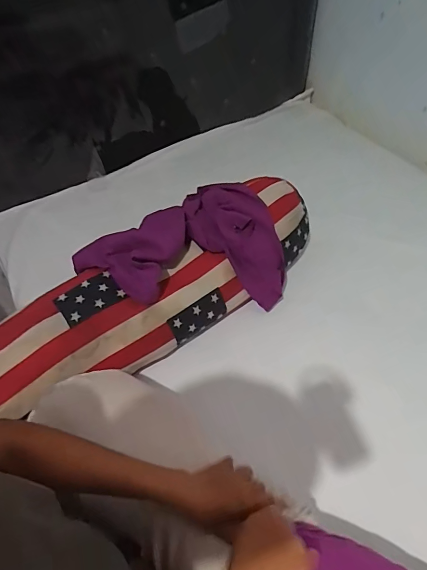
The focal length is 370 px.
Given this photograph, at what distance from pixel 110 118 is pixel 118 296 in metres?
0.59

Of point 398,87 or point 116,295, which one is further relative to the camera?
point 398,87

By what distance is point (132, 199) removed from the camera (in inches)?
46.52

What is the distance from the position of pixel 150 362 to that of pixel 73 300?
19.1 cm

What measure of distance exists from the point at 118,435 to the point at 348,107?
121.0cm

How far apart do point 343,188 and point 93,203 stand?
0.83m

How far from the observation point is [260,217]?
2.709 ft

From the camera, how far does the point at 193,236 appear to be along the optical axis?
792 millimetres

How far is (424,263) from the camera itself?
1018 millimetres

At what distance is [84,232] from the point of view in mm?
1212

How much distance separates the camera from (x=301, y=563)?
0.40 meters

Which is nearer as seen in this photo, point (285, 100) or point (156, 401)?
point (156, 401)

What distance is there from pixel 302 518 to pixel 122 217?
97.9 cm

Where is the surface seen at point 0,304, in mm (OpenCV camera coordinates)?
(-762, 68, 1339)

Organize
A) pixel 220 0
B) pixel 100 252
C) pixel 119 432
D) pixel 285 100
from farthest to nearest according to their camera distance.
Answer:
pixel 285 100, pixel 220 0, pixel 100 252, pixel 119 432

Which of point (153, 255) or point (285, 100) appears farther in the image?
point (285, 100)

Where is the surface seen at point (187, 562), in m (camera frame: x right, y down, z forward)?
(-0.030, 0.326, 0.441)

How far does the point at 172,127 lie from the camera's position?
1.18 metres

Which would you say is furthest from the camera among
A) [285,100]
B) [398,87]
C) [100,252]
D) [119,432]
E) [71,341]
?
[285,100]

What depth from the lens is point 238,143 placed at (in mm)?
1176

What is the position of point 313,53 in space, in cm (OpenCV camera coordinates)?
(33.7, -78.1, 126.4)

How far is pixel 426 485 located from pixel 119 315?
2.117 ft

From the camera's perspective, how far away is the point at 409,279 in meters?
0.93
